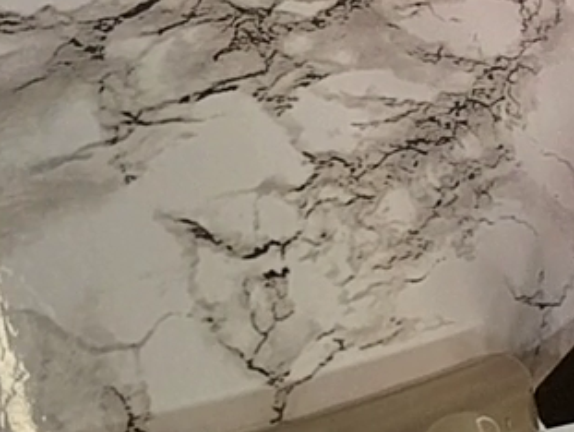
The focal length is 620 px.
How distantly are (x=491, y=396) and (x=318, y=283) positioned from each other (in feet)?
0.171

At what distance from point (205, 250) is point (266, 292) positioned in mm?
18

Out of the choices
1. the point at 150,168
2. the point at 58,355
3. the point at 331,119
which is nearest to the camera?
the point at 58,355

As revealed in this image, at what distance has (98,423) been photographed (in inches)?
4.64

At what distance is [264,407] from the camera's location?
0.450ft

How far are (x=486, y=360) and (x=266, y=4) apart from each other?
11.3cm

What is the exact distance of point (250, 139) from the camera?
15.4 cm

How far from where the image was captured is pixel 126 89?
0.464ft

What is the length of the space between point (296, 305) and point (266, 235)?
18mm

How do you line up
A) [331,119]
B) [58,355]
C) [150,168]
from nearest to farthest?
[58,355], [150,168], [331,119]

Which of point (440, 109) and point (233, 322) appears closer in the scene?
point (233, 322)

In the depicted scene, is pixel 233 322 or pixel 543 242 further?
pixel 543 242

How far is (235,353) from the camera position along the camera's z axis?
0.137m

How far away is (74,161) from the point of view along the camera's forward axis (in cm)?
13.0

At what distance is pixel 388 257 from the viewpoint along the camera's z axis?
0.546ft

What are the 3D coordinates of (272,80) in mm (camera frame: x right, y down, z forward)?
(-4, -36, 163)

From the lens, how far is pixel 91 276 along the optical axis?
12.5 centimetres

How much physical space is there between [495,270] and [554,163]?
0.199 ft

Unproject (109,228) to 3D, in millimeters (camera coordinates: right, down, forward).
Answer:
(-38, 2, 130)

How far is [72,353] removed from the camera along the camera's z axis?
11.9 cm

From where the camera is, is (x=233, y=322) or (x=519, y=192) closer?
(x=233, y=322)

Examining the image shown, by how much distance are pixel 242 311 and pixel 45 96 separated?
66 millimetres

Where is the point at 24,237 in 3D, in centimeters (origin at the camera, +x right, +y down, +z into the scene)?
(-5.4, 0.4, 12.0)
